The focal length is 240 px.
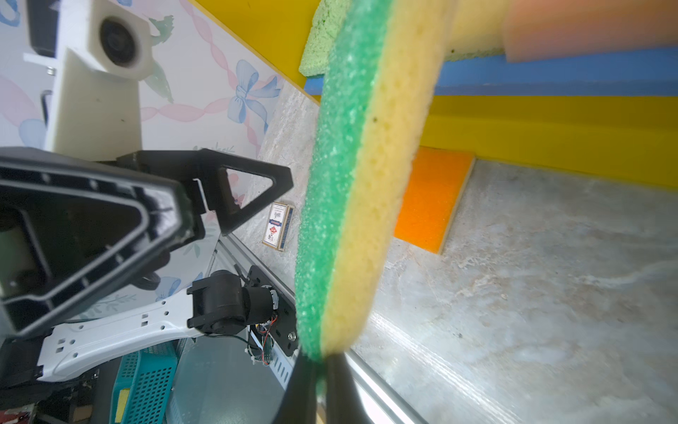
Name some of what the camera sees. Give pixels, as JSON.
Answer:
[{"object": "yellow underside", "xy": [381, 177]}]

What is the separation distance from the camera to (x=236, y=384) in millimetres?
495

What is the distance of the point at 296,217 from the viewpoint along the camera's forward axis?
0.48 m

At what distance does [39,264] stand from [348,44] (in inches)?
5.20

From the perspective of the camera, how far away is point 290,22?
264 mm

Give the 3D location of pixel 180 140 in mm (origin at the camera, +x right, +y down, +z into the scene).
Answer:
(-328, -157, 557)

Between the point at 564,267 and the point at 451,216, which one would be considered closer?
the point at 564,267

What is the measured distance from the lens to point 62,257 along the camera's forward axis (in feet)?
0.31

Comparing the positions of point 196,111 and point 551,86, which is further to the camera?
point 196,111

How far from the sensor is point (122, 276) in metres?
0.09

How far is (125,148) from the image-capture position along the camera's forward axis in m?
0.15

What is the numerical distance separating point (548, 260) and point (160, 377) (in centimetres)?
86.9

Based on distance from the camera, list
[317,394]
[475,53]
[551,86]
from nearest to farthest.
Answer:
[317,394] < [551,86] < [475,53]

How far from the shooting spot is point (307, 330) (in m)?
0.08

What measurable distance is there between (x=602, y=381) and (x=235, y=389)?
1.804 ft

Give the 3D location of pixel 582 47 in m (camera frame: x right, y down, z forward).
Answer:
(0.134, -0.078, 0.122)

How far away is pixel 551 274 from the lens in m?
0.22

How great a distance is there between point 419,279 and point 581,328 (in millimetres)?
137
